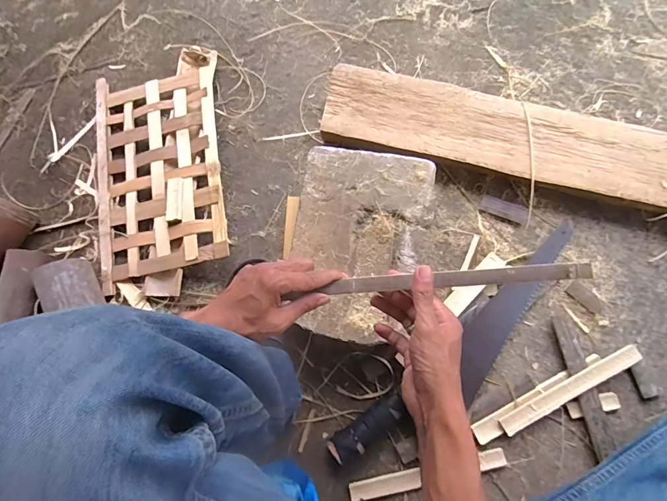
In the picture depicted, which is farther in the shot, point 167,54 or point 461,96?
point 167,54

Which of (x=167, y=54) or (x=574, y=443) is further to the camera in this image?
(x=167, y=54)

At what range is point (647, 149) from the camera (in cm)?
61.7

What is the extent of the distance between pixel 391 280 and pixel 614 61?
0.656 metres

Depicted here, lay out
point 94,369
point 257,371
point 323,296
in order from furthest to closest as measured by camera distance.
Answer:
point 323,296
point 257,371
point 94,369

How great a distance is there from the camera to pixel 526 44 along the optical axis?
73.7 centimetres

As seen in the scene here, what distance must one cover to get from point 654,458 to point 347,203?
0.492 meters

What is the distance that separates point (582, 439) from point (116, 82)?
100.1 cm

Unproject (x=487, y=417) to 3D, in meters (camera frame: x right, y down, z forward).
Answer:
(0.230, 0.248, 0.583)

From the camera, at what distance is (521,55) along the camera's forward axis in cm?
73.1

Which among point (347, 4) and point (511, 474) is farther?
point (347, 4)

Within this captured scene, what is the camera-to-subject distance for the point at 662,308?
2.032 feet

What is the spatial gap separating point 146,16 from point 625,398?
42.37 inches

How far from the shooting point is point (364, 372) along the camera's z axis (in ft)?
2.002

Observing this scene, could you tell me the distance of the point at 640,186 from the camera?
0.610 meters

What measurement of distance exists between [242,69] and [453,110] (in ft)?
1.300

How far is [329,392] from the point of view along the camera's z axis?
614 millimetres

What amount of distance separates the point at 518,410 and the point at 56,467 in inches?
23.48

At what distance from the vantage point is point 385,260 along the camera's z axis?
0.570 m

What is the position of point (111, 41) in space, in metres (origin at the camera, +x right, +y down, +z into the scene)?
(-0.433, -0.406, 0.764)

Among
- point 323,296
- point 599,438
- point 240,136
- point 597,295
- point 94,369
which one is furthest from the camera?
point 240,136

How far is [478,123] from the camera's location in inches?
25.17

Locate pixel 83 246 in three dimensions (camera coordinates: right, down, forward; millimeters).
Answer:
(-429, -6, 672)
